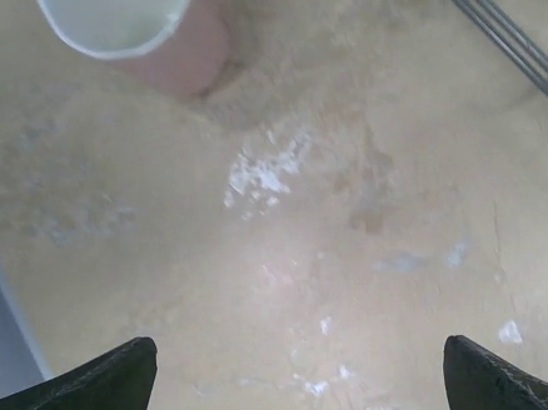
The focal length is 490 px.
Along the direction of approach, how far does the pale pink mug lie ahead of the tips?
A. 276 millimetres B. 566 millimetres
A. 276 millimetres
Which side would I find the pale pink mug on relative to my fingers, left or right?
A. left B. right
A. left
